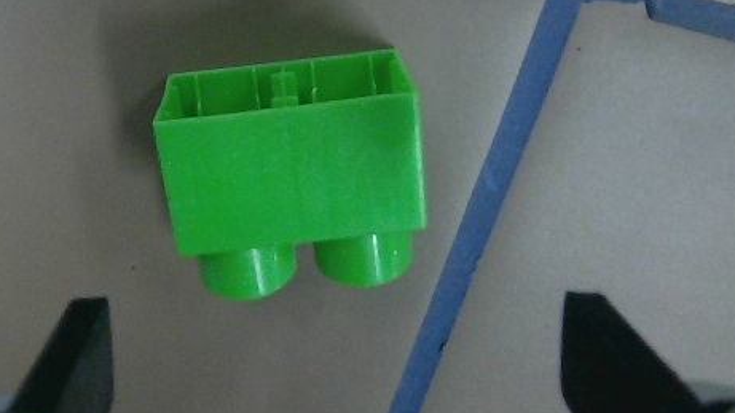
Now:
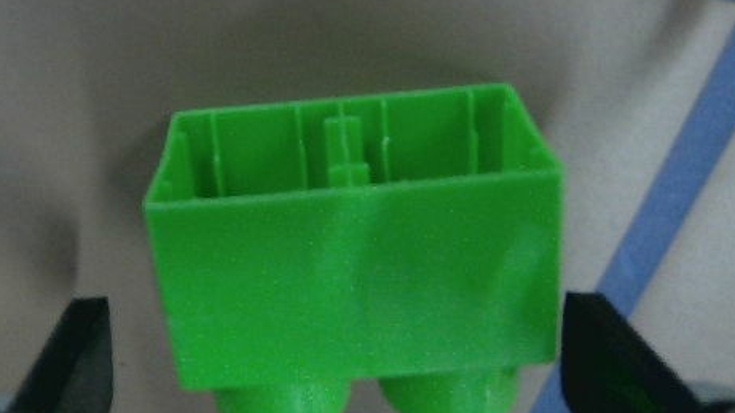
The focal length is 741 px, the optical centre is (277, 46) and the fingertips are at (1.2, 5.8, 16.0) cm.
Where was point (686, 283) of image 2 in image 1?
[533, 193]
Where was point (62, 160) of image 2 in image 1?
[90, 111]
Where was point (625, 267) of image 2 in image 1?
[489, 181]
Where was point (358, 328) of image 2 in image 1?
[296, 204]
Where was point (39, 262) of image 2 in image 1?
[73, 184]
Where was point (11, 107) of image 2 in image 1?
[55, 75]
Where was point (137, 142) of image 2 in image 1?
[143, 97]
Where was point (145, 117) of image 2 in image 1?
[149, 80]
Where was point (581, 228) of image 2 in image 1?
[455, 152]
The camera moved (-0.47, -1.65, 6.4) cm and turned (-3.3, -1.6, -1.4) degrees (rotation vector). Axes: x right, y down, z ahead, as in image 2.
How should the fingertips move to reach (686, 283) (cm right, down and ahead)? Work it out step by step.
Match in image 1: (533, 193)
Lens distortion: small
With the camera's turn undone = (533, 193) rotated by (3.3, 1.6, 1.4) degrees = (551, 157)
Parallax in x = 551 - 686 = -135 px
Pixels from centre = 551 - 277 = 274 px
Depth = (focal length * move right - pixels from centre * move ahead) / parallax = (741 * (-0.47) - 274 * 6.4) / (-135) = (-348.27 - 1753.6) / (-135) = -2101.87 / (-135) = 15.6 cm
Right of the camera = (x - centre x) * depth / focal length = (686 - 277) * 15.6 / 741 = 8.6 cm
Down from the camera = (y - centre y) * depth / focal length = (283 - 46) * 15.6 / 741 = 5.0 cm
Offset = (right, down, depth) - fingertips = (8.6, 5.0, 15.6) - (1.2, 5.8, 16.0) = (7.4, -0.8, -0.4) cm
Between the fingers? no
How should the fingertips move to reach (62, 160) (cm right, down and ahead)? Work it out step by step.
Match in image 1: (90, 111)
Lens distortion: small
With the camera's turn undone = (90, 111) rotated by (3.3, 1.6, 1.4) degrees = (111, 64)
Parallax in y = 64 - 160 = -96 px
Pixels from centre = 64 - 46 = 18 px
Depth = (focal length * move down - pixels from centre * move ahead) / parallax = (741 * (-1.65) - 18 * 6.4) / (-96) = (-1222.65 - 115.2) / (-96) = -1337.85 / (-96) = 13.9 cm
Right of the camera = (x - centre x) * depth / focal length = (62 - 277) * 13.9 / 741 = -4.0 cm
Down from the camera = (y - centre y) * depth / focal length = (160 - 46) * 13.9 / 741 = 2.1 cm
Offset = (right, down, depth) - fingertips = (-4.0, 2.1, 13.9) - (1.2, 5.8, 16.0) = (-5.2, -3.7, -2.1) cm
Between the fingers? no
